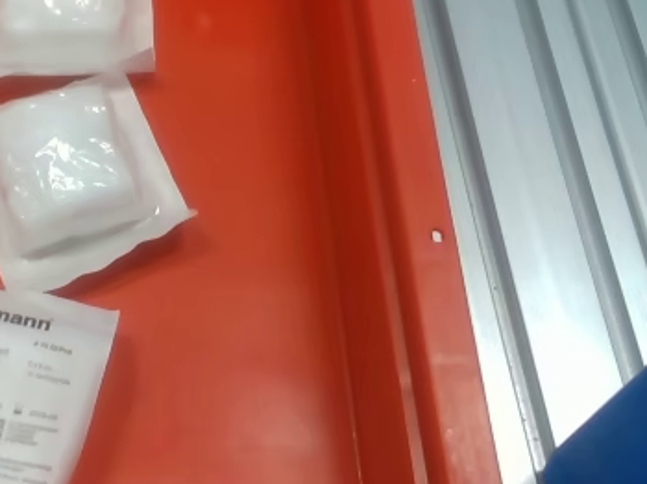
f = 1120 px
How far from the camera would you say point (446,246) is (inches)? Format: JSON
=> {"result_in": 13.3}
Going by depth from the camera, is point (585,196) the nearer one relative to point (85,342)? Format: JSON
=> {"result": false}
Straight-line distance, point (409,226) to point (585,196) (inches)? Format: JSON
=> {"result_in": 5.3}
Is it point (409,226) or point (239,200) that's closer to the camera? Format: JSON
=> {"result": "point (409,226)"}
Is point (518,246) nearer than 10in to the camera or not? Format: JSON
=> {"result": false}
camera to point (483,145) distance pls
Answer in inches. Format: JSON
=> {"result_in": 17.9}
